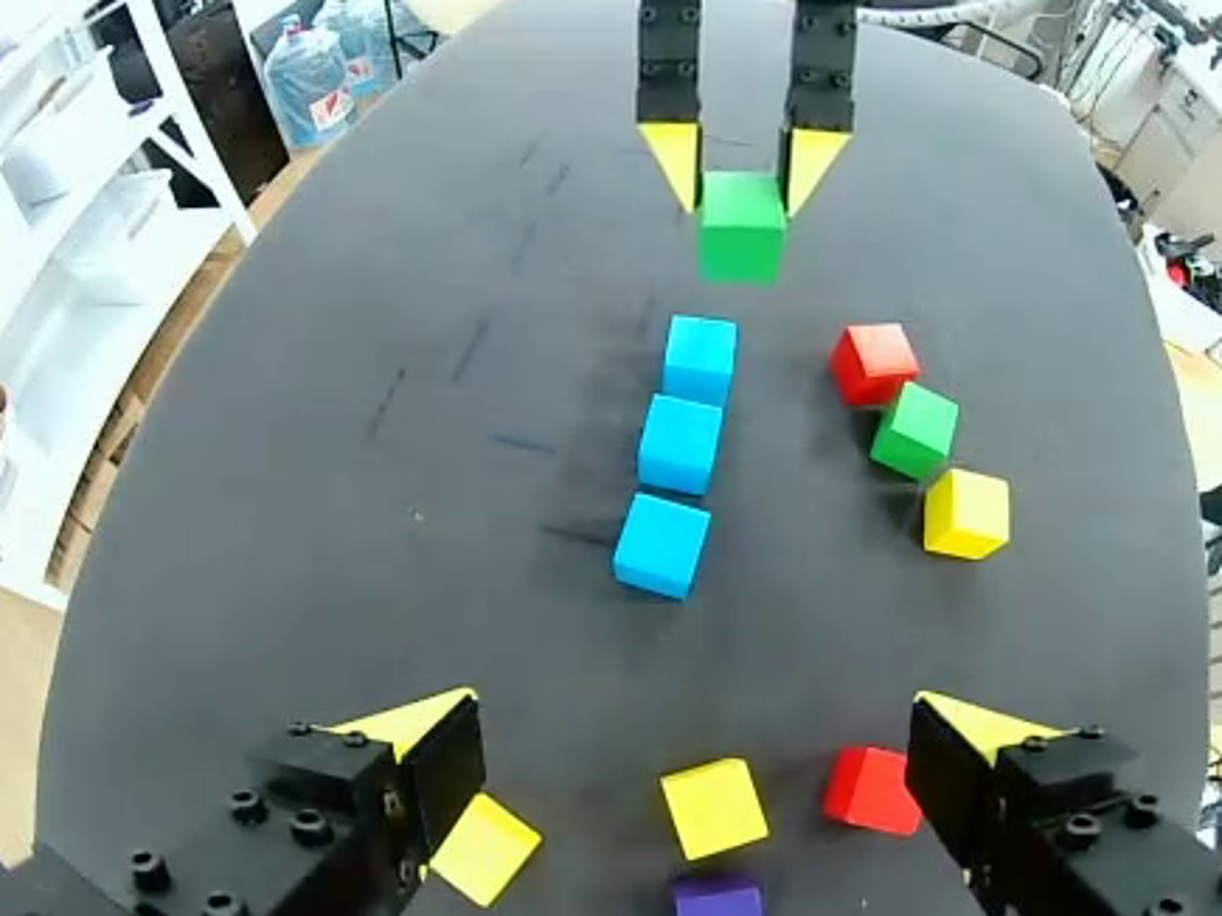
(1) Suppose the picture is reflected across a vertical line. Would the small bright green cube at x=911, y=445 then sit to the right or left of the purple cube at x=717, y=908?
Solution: left
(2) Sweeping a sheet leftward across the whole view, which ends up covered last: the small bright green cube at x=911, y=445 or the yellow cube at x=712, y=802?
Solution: the yellow cube
